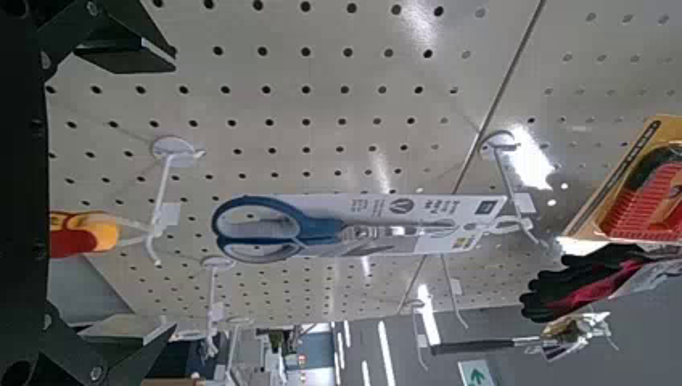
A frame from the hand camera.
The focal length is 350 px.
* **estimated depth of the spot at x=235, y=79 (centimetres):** 25
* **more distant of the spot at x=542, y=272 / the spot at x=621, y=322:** spot at x=621, y=322
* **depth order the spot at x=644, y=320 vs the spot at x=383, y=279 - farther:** spot at x=644, y=320
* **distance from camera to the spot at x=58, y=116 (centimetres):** 25
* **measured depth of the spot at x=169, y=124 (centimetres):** 27
